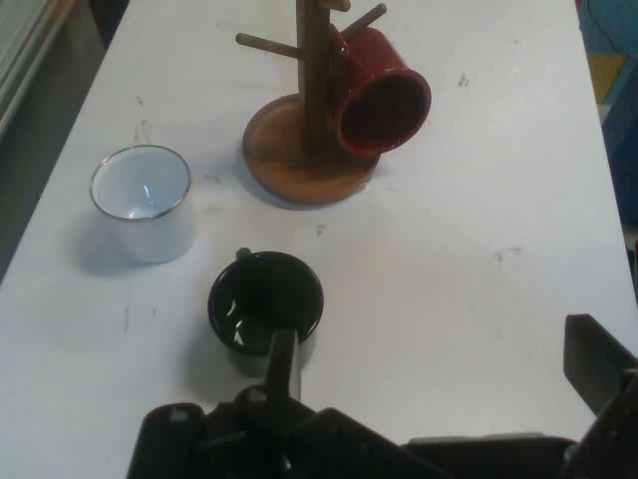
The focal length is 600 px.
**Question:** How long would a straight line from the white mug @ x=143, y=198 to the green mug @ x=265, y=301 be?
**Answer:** 163 mm

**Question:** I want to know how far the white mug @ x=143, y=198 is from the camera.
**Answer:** 574 mm

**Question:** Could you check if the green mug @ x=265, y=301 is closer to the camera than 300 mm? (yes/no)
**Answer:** No

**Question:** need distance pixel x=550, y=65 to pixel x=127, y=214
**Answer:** 530 mm

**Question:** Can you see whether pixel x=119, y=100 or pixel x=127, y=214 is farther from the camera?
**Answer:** Pixel x=119, y=100

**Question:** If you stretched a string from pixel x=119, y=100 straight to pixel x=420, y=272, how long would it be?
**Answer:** 392 mm

